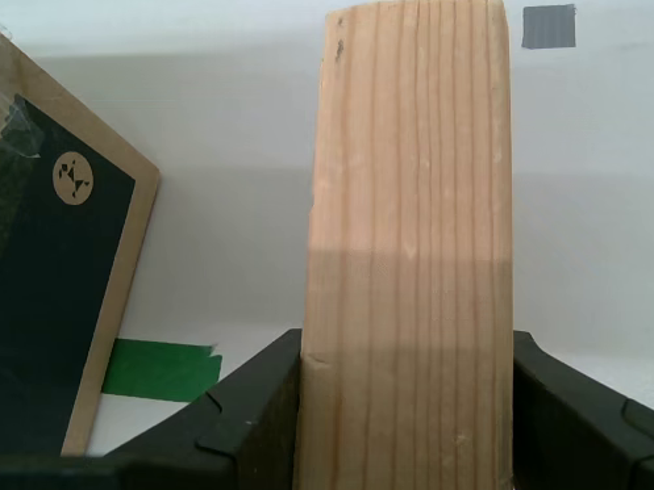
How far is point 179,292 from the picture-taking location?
0.244 metres

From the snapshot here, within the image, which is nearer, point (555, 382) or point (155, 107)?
point (555, 382)

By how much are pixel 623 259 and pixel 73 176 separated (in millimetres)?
227

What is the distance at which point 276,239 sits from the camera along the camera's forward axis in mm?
241

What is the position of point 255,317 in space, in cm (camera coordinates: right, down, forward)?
(-3.2, 3.3, 23.1)

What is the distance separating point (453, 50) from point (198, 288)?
0.181 meters

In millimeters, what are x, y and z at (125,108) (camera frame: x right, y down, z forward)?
(-111, -76, 288)

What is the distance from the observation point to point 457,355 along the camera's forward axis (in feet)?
0.265

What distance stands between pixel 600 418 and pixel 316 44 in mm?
249

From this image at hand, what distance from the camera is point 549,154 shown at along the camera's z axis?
0.224 metres

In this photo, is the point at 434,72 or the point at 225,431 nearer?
the point at 225,431

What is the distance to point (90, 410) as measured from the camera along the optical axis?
228 millimetres

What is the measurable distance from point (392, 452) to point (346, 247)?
3.5 cm

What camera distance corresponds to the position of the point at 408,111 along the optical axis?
3.57 inches

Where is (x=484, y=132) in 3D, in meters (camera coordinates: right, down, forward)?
(0.028, -0.020, 0.087)

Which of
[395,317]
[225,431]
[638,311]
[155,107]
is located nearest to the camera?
[225,431]

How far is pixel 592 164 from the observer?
0.217 metres

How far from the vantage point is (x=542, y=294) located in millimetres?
205

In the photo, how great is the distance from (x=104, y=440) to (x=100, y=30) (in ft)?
0.772

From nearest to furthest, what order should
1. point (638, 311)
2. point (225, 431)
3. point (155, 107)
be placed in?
point (225, 431), point (638, 311), point (155, 107)

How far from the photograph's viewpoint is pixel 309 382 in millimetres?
85

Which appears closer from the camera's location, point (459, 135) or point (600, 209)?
point (459, 135)

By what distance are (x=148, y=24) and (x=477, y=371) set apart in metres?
0.300
